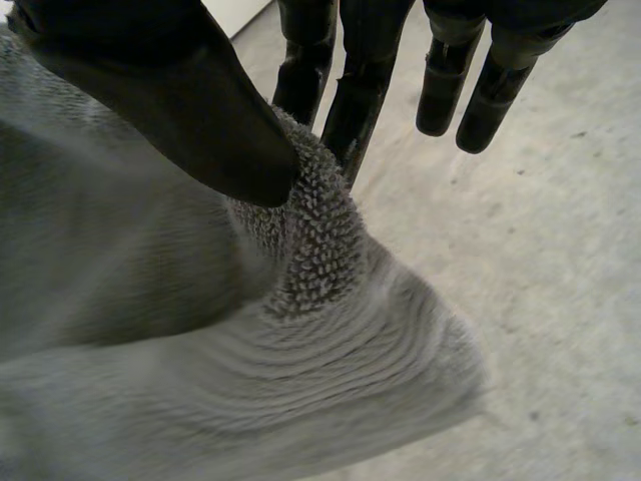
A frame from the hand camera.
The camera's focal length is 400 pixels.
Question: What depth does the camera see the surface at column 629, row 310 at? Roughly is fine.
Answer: 21 inches

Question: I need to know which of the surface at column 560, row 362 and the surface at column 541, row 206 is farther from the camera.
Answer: The surface at column 541, row 206

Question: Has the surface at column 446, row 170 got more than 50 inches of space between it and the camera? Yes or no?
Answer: No

